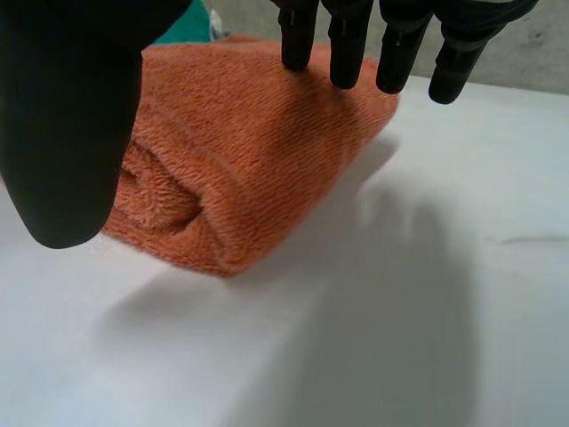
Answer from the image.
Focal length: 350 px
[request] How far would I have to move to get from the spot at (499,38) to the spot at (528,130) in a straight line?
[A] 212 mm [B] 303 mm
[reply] B
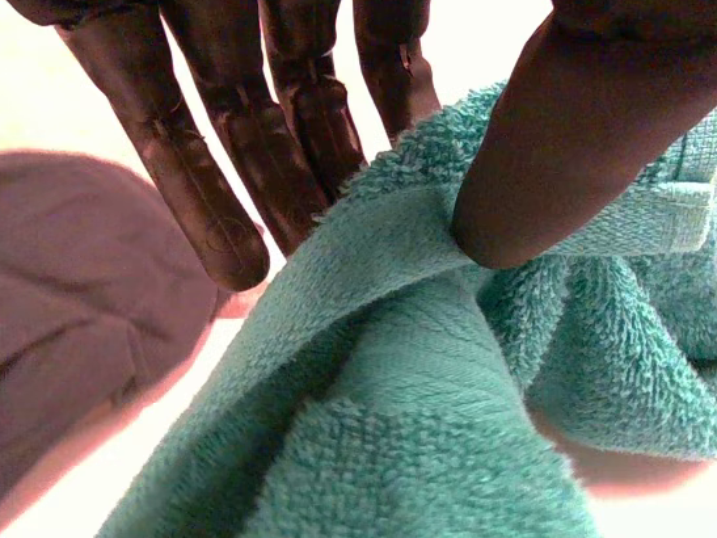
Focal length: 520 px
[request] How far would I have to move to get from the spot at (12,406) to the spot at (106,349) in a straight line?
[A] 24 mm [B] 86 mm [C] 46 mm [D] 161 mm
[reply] C
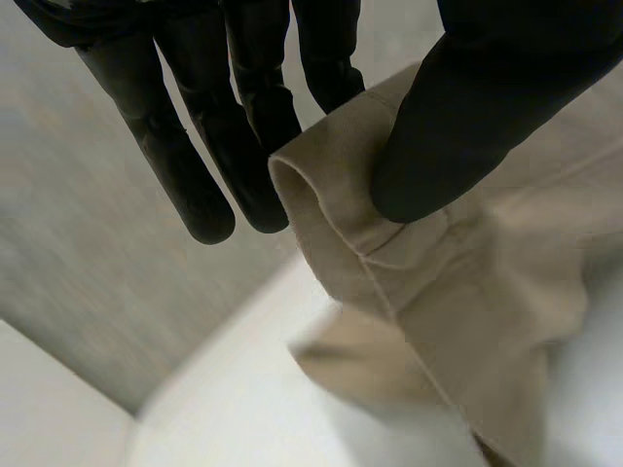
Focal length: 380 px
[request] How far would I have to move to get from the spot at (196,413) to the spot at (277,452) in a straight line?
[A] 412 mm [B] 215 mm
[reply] B
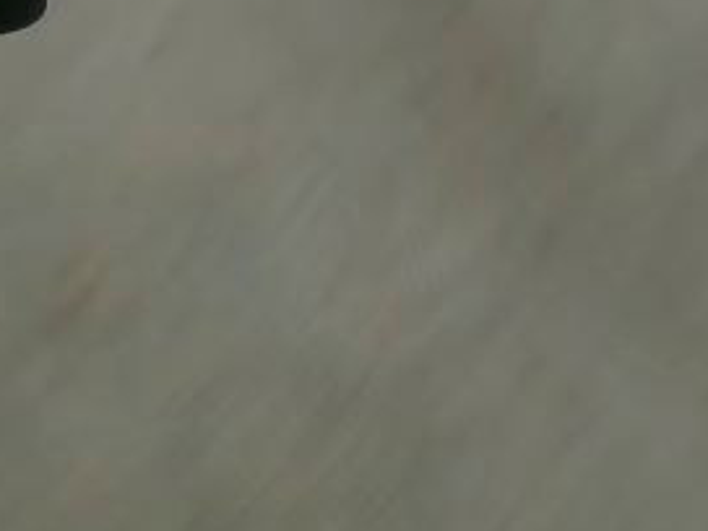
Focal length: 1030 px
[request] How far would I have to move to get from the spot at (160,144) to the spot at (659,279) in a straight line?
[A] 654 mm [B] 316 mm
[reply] B
